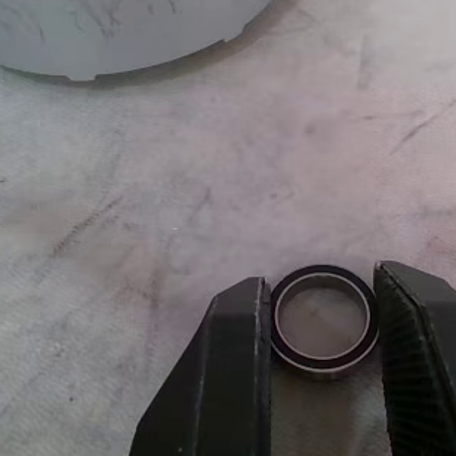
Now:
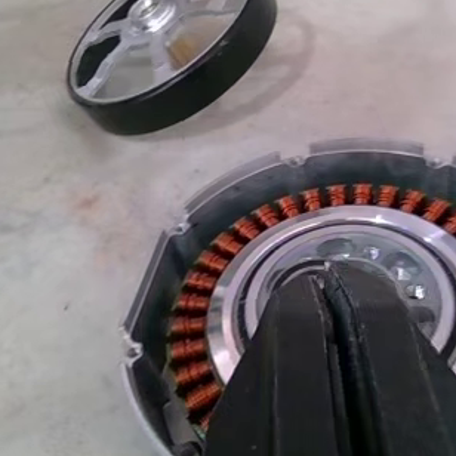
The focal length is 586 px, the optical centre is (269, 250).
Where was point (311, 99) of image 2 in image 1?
out of view
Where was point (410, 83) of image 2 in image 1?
out of view
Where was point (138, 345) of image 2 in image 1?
out of view
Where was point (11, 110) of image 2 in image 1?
out of view
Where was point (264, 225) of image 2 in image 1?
out of view
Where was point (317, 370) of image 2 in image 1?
on the gripper
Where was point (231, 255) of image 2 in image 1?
out of view
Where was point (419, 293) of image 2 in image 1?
out of view
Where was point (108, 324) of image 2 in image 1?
out of view
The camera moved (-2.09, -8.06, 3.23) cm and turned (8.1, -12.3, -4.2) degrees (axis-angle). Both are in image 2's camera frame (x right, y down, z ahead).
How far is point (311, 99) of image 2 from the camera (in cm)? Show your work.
In image 1: out of view, so can't triangulate
Depth by eye: about 21.1 cm
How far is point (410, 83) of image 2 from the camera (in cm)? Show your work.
In image 1: out of view, so can't triangulate
Depth by eye: about 20.5 cm
